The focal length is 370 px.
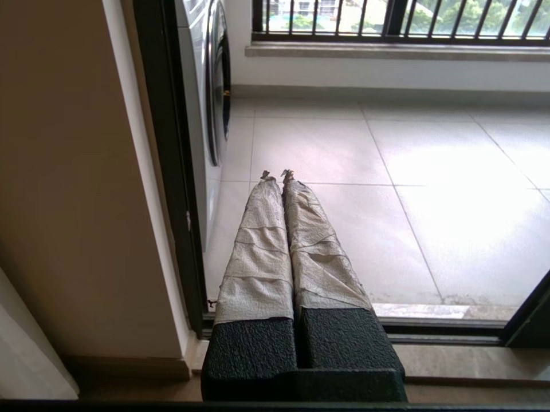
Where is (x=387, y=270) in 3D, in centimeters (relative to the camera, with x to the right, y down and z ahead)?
(43.4, 25.4, 147.9)

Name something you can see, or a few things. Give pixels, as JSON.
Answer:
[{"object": "floor track", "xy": [448, 332]}]

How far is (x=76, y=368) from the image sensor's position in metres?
1.136

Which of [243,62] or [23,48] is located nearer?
[23,48]

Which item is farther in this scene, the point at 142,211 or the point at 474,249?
the point at 474,249

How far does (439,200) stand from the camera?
1.833 m

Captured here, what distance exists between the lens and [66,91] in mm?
524

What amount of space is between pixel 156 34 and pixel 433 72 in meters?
2.665

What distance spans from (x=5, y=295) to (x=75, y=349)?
1.190 ft

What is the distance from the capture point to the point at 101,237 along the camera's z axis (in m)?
0.747

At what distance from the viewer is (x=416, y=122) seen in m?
2.474

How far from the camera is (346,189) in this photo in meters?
1.915

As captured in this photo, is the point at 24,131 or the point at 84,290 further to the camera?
the point at 84,290

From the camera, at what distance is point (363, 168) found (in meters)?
2.076

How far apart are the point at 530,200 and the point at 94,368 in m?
1.998

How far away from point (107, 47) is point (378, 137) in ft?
6.673

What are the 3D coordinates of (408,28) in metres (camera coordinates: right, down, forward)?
(0.972, -1.301, 2.805)

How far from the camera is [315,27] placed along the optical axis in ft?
9.135
